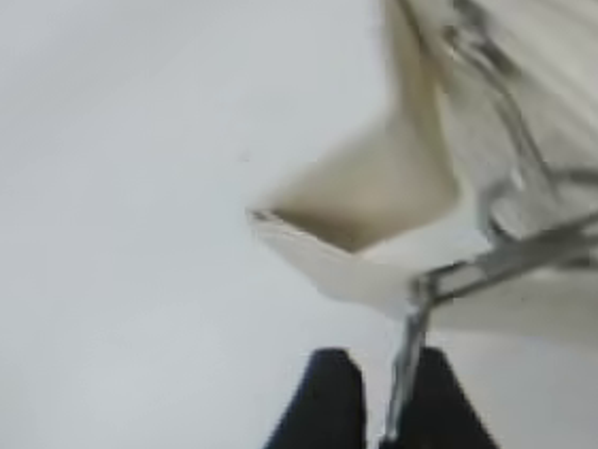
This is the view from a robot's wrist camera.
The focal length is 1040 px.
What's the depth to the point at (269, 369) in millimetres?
255
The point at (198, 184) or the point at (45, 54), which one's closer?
point at (198, 184)
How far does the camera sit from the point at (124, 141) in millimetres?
301
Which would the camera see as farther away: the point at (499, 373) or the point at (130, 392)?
point at (130, 392)
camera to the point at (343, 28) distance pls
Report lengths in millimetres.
280
